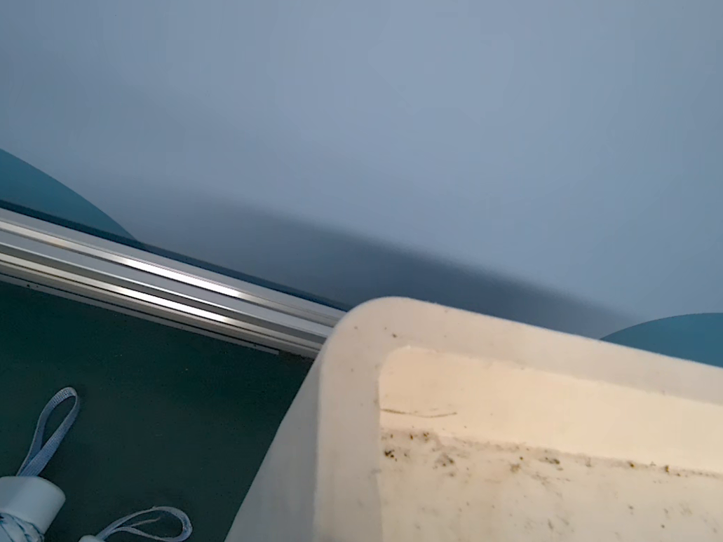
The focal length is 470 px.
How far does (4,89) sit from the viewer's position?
0.990 ft

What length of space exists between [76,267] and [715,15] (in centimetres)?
40.5

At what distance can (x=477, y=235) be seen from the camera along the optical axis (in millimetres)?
364

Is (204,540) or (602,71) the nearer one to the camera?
(602,71)

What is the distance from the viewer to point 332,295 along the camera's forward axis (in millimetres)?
411

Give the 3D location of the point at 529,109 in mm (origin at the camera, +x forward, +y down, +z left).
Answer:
(298, -88, -100)

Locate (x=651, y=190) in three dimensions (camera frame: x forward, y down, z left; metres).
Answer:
(0.332, -0.048, -0.192)

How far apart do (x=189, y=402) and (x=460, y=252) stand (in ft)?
0.792

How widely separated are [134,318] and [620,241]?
15.33 inches

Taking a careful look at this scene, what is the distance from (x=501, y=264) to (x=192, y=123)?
0.248 metres

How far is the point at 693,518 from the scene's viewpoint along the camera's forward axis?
167 mm

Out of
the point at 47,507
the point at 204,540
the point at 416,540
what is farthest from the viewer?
the point at 204,540

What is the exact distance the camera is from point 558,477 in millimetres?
155

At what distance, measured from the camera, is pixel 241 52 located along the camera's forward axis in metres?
0.284

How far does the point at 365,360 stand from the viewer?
0.370ft

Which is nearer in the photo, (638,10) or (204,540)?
(638,10)

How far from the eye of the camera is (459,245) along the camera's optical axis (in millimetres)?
372

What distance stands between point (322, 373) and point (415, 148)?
23.7 centimetres

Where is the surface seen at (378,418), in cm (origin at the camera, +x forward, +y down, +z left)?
(10.5, 3.2, -0.4)

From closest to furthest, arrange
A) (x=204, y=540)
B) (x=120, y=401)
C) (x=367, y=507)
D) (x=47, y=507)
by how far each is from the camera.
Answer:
(x=367, y=507) → (x=47, y=507) → (x=204, y=540) → (x=120, y=401)

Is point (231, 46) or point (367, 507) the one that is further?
point (231, 46)

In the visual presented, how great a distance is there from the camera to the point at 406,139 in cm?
31.6

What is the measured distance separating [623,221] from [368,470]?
0.323m
